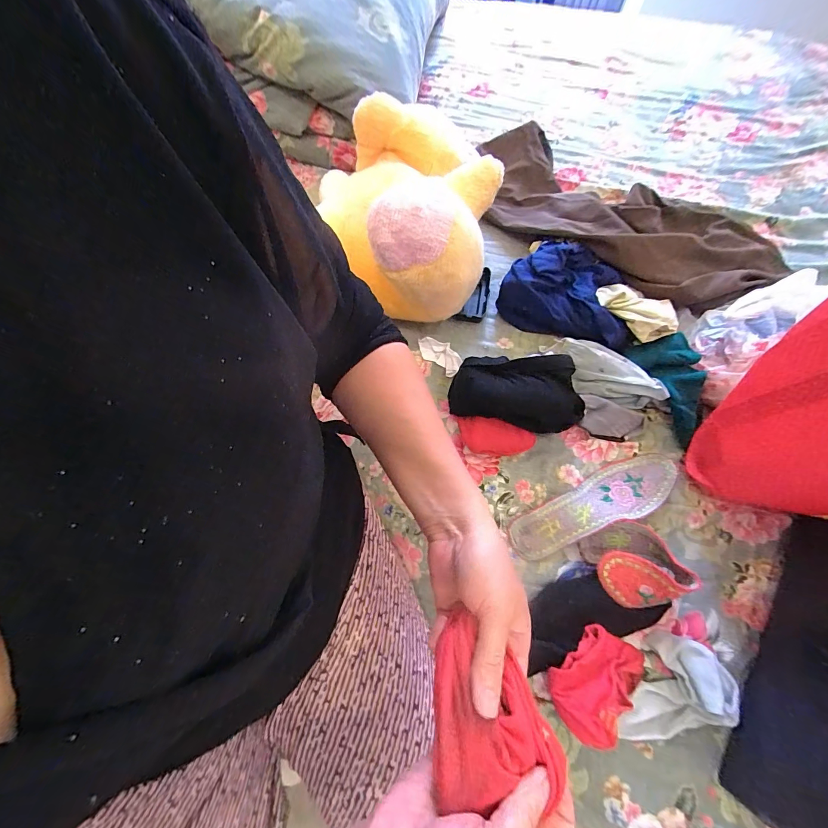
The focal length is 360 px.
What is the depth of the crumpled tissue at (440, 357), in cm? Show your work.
Edges: (419, 339), (458, 369)
Real size ~ 7.6 cm
Apparent size = sqrt((458 - 419)**2 + (369 - 339)**2) = 49 px
Depth = focal length * real size / apparent size = 360 * 7.6 / 49 = 55.8 cm
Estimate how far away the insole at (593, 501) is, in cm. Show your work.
Edges: (509, 541), (678, 470)
Real size ~ 23.3 cm
Apparent size = sqrt((678 - 509)**2 + (541 - 470)**2) = 183 px
Depth = focal length * real size / apparent size = 360 * 23.3 / 183 = 45.8 cm
